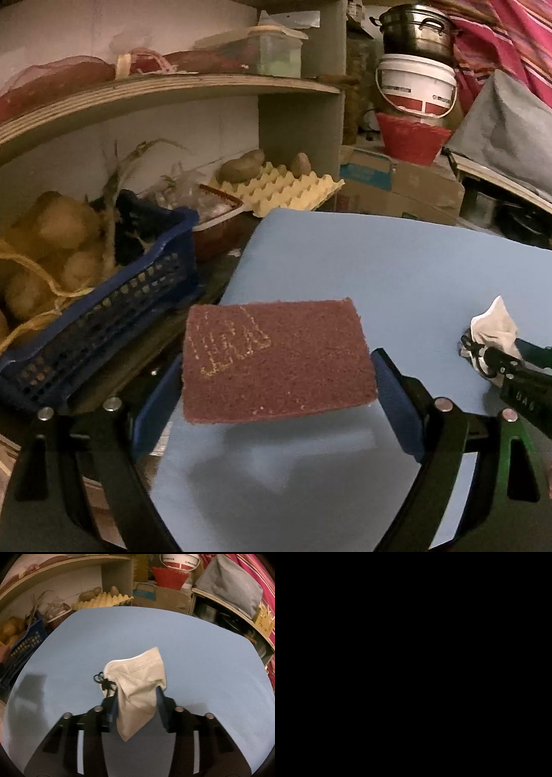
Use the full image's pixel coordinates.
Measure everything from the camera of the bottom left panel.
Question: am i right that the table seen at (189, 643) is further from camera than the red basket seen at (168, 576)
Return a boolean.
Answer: False

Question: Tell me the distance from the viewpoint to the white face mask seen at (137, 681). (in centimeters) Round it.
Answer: 12 centimeters or so.

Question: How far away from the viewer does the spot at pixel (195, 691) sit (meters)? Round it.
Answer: I'd say 0.13 meters.

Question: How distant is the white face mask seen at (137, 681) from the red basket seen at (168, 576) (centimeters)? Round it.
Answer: 62 centimeters or so.

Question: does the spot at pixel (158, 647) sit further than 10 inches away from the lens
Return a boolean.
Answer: False

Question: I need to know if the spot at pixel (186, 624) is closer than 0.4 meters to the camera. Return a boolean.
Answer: True

